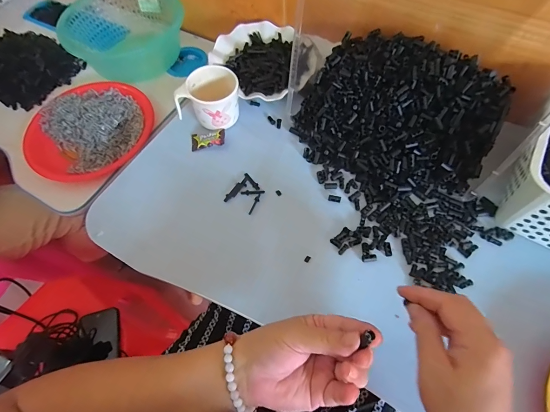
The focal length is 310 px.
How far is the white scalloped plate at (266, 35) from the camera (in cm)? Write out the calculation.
Edges: (208, 62), (323, 62)
Physical span ≈ 20.3 cm
Apparent span = 323 - 208 = 115 px
Distance = focal length · physical span / apparent span = 310 · 20.3 / 115 = 54.7 cm
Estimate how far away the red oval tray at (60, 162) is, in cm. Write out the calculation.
Edges: (24, 131), (152, 131)
Physical span ≈ 23.8 cm
Apparent span = 152 - 24 = 128 px
Distance = focal length · physical span / apparent span = 310 · 23.8 / 128 = 57.6 cm
